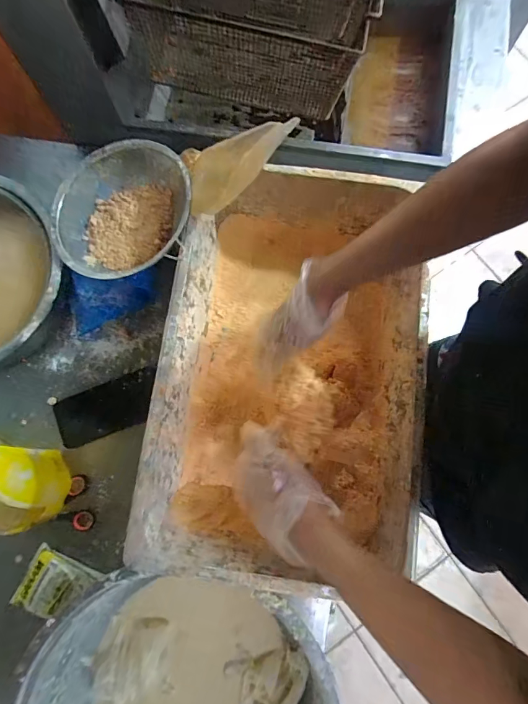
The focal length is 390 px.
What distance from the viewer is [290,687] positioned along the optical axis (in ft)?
1.697

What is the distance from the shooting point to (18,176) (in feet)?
2.342

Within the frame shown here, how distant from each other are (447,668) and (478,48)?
2.941 ft

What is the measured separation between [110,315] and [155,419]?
0.244 m

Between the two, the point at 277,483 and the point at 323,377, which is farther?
the point at 323,377

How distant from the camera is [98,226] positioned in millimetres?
596

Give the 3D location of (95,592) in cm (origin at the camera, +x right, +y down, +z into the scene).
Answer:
(-19.6, 27.8, 45.3)

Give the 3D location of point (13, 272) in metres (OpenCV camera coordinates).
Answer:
(-0.409, -0.129, 0.639)

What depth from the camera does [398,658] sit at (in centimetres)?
34.6

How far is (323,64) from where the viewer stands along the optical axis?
0.603 metres

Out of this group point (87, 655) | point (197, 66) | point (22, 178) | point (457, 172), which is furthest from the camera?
point (22, 178)

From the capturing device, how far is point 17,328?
0.656m

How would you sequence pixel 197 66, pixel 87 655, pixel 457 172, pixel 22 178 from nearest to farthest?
pixel 457 172 < pixel 87 655 < pixel 197 66 < pixel 22 178

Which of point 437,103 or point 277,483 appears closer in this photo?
point 277,483

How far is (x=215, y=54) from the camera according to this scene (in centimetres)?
61.0

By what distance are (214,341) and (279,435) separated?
196 millimetres

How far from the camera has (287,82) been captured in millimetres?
637

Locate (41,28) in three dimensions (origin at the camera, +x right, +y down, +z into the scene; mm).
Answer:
(-307, -447, 541)

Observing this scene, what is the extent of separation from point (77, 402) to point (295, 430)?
14.13 inches

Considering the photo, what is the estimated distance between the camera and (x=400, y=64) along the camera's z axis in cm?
75.8

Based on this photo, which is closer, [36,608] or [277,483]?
[277,483]

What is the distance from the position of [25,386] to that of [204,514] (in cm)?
35.7

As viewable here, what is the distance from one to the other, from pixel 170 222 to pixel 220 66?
10.82 inches
